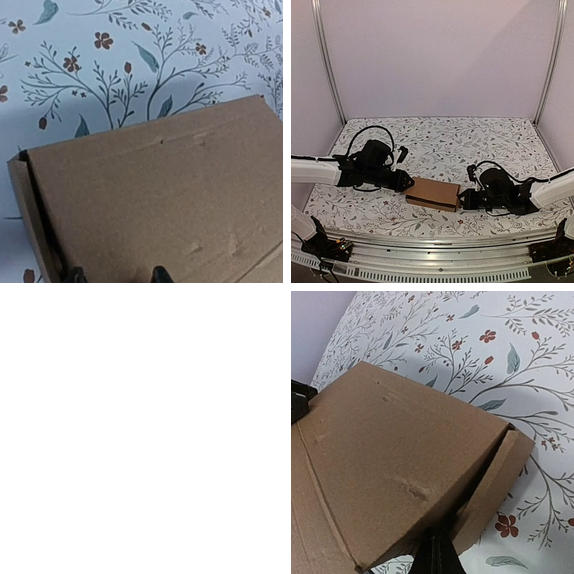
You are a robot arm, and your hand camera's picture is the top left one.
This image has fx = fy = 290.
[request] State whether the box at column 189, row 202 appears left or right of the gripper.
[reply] Right!
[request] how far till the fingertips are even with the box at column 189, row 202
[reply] Close to 3.7cm.
